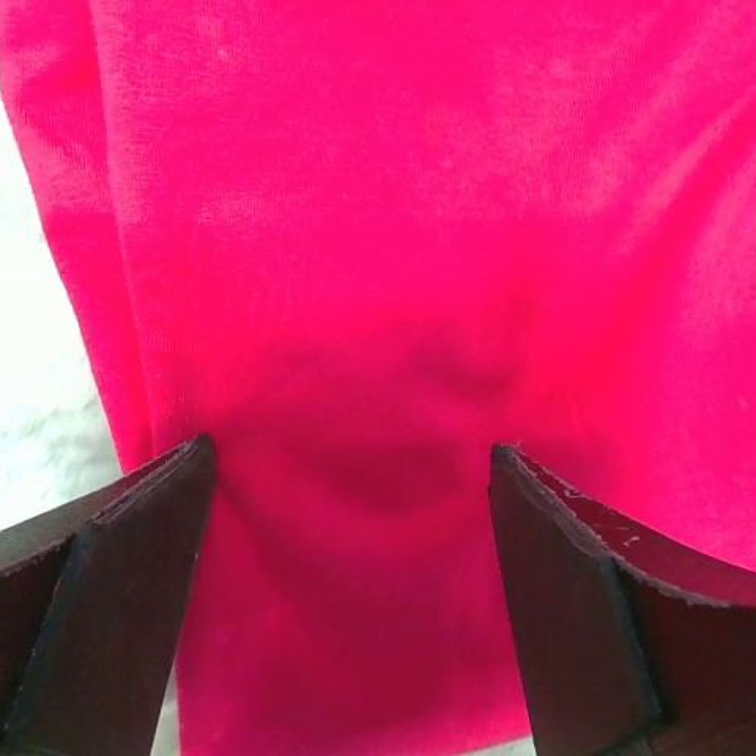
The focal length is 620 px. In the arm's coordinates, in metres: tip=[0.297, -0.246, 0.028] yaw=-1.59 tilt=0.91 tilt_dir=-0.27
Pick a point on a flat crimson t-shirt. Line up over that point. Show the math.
Flat crimson t-shirt: at (422, 189)
Where the gripper would land: (348, 455)
Error right in the picture ≈ 0.015 m
Error up in the picture ≈ 0.063 m
Picture right, in the arm's axes = (cos(yaw), sin(yaw)) = (cos(-1.59), sin(-1.59)) = (-0.019, -1.000)
Picture up, in the arm's axes = (-sin(yaw), cos(yaw)) = (1.000, -0.019)
Move = error right * picture right + error up * picture up = 0.015 * (-0.019, -1.000) + 0.063 * (1.000, -0.019) = (0.063, -0.016) m
Goal = tip + move = (0.297, -0.246) + (0.063, -0.016) = (0.360, -0.262) m
Distance to move = sqrt(0.063^2 + (-0.016)^2) = 0.065 m
Lined up to begin with (within 0.02 m)? 0.065 >= 0.02, so no
